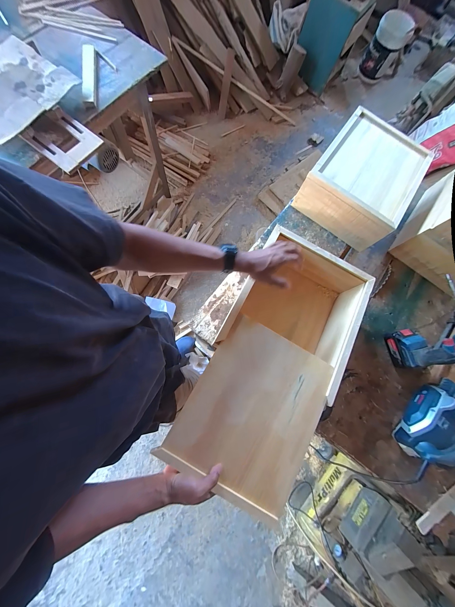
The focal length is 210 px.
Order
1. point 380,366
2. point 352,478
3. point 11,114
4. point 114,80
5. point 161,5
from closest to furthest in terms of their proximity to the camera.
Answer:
point 380,366 < point 11,114 < point 114,80 < point 352,478 < point 161,5

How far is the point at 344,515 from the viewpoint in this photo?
1.006m

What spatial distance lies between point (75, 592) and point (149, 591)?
0.376 m

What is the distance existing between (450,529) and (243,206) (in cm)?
229.5

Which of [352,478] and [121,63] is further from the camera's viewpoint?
[352,478]

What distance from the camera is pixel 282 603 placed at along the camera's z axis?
1.133 meters

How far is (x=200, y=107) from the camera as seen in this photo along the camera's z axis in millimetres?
1683

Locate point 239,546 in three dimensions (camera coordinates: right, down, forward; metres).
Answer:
(0.070, 1.368, 1.176)

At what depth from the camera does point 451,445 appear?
1.712 feet

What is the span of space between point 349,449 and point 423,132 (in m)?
2.114

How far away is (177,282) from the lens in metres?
1.454

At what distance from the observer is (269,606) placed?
1.111m

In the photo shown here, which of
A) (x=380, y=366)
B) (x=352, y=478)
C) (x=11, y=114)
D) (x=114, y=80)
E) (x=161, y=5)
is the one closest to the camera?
(x=380, y=366)

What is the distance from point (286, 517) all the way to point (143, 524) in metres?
0.820

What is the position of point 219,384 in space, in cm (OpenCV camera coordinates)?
(-1.9, 18.3, 47.0)

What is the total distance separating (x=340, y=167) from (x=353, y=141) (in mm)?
121

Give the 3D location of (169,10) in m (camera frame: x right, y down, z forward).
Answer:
(-0.439, -2.199, 1.567)

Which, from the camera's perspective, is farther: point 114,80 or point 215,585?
point 215,585

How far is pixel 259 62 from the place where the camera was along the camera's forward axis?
170.3 centimetres

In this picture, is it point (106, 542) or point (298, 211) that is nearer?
point (298, 211)

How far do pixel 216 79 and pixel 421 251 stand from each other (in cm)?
196.9

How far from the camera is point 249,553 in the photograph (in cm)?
118.4

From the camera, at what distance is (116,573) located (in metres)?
1.099
